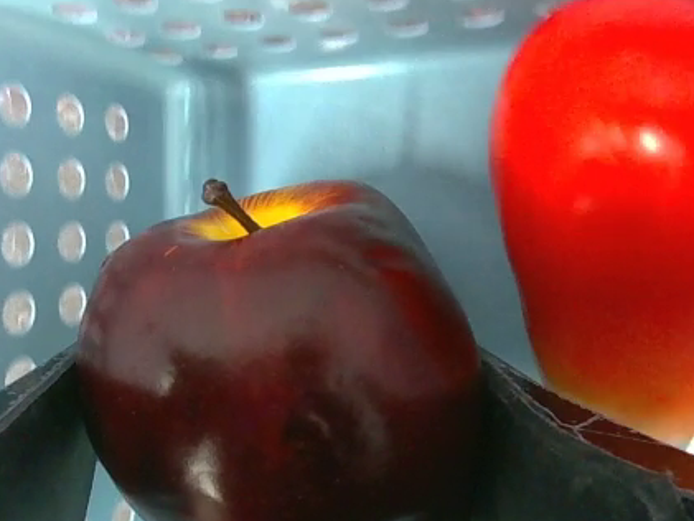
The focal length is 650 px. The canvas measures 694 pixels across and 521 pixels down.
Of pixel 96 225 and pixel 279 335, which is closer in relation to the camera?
pixel 279 335

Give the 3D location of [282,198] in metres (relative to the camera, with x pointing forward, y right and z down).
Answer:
(0.134, -0.014, -0.013)

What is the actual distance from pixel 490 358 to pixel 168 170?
0.097m

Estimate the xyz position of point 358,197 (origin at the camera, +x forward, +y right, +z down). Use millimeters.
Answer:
(131, 2, -13)

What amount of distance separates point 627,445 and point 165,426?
0.067 meters

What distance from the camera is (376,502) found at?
0.100m

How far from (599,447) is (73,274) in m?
0.112

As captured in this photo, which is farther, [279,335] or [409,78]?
[409,78]

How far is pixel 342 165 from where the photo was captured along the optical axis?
162 mm

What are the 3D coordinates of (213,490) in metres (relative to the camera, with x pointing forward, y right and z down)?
(0.097, -0.021, 0.036)

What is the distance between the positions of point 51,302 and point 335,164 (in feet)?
0.247

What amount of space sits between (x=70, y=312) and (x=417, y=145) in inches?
3.53

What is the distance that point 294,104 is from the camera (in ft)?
0.542

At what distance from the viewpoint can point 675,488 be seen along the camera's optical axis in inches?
2.65

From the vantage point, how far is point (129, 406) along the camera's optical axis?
0.335 ft

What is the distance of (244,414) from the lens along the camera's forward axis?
0.096 meters

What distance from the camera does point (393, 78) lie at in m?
0.156

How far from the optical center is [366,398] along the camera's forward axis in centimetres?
9.9

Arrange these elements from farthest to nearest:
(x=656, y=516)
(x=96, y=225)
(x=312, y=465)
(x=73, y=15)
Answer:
(x=96, y=225), (x=73, y=15), (x=312, y=465), (x=656, y=516)

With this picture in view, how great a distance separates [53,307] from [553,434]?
0.341 feet

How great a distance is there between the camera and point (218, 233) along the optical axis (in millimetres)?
120

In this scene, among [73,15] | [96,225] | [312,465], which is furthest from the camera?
[96,225]
